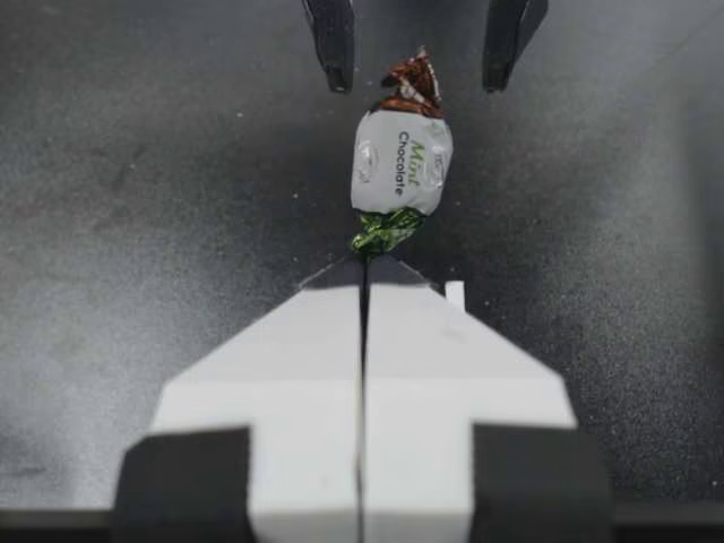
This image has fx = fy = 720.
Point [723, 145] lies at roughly 0.397 metres from the camera.
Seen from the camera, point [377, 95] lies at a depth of 0.425 metres.
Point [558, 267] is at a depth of 0.372 metres.
